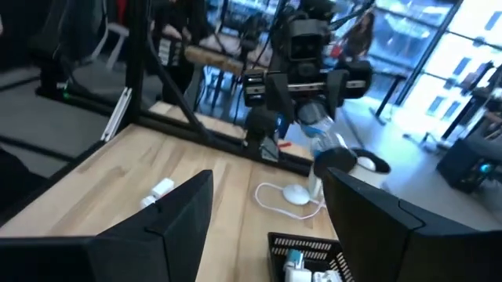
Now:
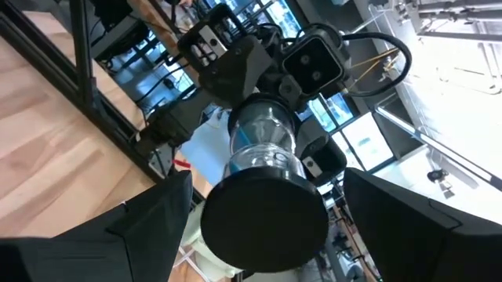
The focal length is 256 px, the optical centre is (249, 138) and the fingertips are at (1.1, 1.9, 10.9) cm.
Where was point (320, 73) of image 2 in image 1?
[311, 45]
